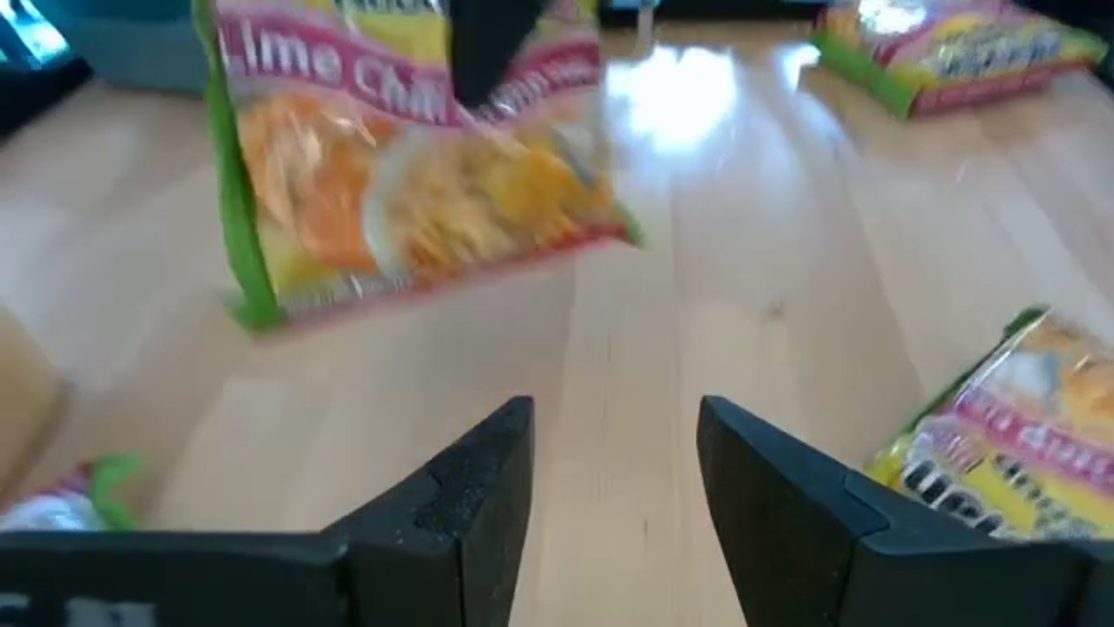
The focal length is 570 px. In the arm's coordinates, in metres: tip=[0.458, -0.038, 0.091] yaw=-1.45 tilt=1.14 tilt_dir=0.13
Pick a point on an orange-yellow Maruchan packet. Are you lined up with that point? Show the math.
Orange-yellow Maruchan packet: at (1003, 458)
Going straight down, the gripper lands at: (599, 591)
Gap right in the picture: about 0.118 m
Gap up in the picture: about 0.023 m
Picture right, in the arm's axes = (cos(yaw), sin(yaw)) = (cos(-1.45), sin(-1.45)) = (0.121, -0.993)
Picture up, in the arm's axes = (-sin(yaw), cos(yaw)) = (0.993, 0.121)
Move = gap right * picture right + gap up * picture up = 0.118 * (0.121, -0.993) + 0.023 * (0.993, 0.121) = (0.037, -0.114) m
Goal = tip + move = (0.458, -0.038) + (0.037, -0.114) = (0.495, -0.152) m
Length of the move = sqrt(0.037^2 + (-0.114)^2) = 0.120 m
Lined up (within 0.02 m)? 0.120 >= 0.02, so no
